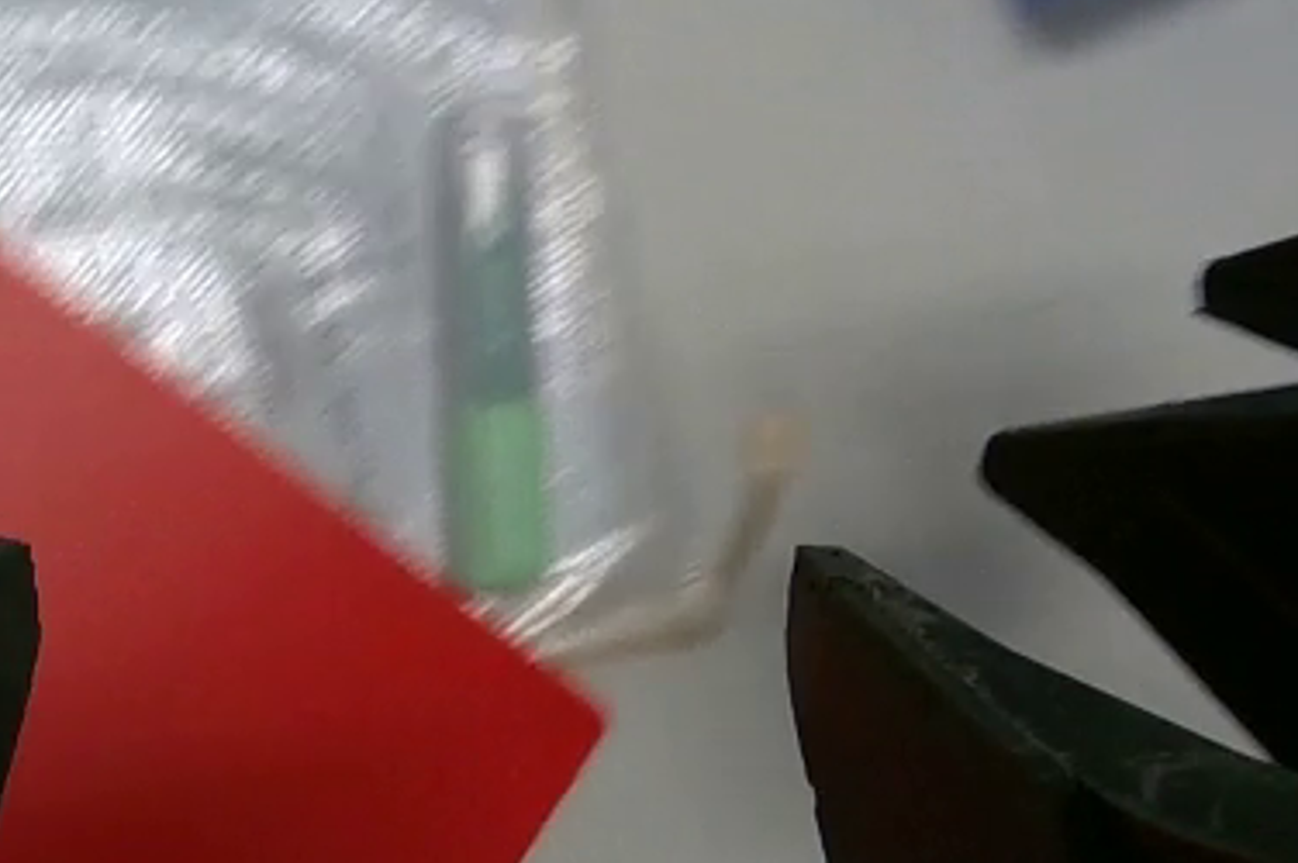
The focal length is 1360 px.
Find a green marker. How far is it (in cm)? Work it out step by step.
Position in the image: (491, 405)
Edge pixels: (488, 111), (500, 591)
Size in the image = sqrt((500 - 488)**2 + (591 - 111)**2) = 480 px
True size ~ 12.2 cm
Depth = focal length * true size / size in the image = 1360 * 12.2 / 480 = 34.6 cm
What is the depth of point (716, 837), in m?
0.368
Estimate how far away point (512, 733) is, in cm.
33.9
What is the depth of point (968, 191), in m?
0.402
